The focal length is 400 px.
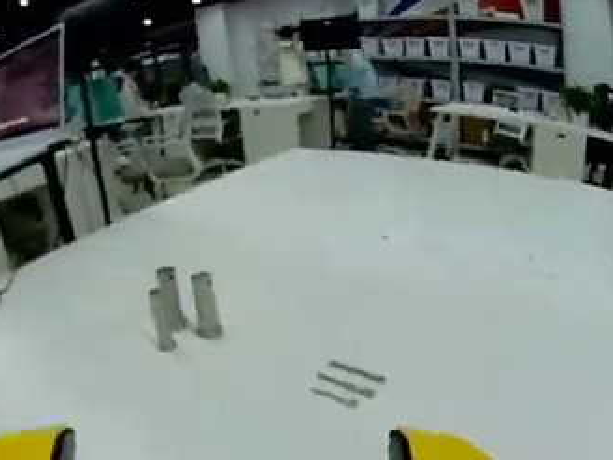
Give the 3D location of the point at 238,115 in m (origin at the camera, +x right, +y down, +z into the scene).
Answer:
(-0.657, -1.177, 3.880)

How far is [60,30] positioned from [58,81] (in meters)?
0.115

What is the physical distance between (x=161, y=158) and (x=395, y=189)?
1.956 meters

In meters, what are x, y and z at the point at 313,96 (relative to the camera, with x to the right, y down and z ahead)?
(0.117, -1.474, 4.233)

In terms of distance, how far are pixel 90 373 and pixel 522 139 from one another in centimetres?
482.5

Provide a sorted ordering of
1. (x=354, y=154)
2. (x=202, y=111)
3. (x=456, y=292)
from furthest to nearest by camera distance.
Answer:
(x=202, y=111) → (x=354, y=154) → (x=456, y=292)

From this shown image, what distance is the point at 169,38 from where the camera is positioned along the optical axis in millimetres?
5839

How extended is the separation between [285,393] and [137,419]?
121 millimetres

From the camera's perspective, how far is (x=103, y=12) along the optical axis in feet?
5.340

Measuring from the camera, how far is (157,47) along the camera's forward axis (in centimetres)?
546.0

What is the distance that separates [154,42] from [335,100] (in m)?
3.431

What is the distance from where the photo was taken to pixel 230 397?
0.295 metres

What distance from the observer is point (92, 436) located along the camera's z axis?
9.51 inches

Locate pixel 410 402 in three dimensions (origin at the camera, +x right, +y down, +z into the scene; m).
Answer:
(0.088, 0.133, 0.288)

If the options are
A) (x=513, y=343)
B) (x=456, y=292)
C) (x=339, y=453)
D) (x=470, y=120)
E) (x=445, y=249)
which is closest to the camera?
(x=339, y=453)

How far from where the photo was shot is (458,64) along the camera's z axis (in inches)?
185.49

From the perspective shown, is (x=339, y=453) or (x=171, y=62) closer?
(x=339, y=453)

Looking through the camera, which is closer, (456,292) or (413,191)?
(456,292)

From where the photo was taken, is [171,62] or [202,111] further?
[171,62]

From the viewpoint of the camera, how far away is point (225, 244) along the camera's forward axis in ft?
1.932

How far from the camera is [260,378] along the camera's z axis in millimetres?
317

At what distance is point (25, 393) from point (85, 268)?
27.5cm

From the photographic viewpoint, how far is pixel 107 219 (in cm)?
207.0
